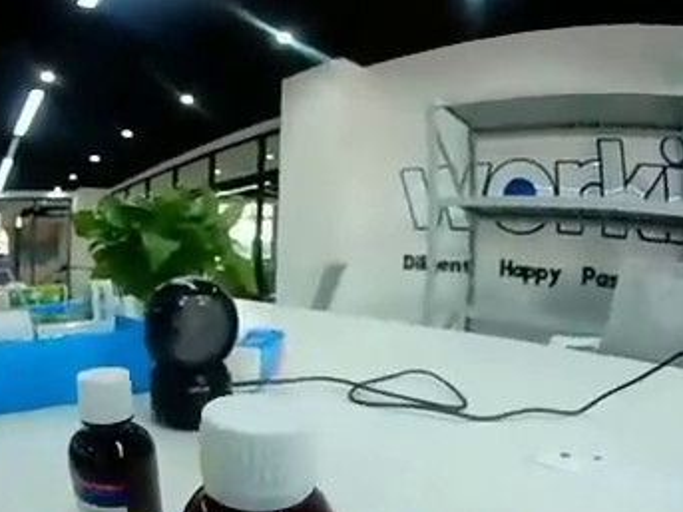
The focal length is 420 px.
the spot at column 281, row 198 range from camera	11.8 feet
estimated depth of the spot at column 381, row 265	10.2 feet
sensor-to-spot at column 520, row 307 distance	8.0 feet
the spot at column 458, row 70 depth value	9.0 feet
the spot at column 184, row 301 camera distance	1.1 feet
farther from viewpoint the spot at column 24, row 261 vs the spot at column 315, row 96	the spot at column 24, row 261
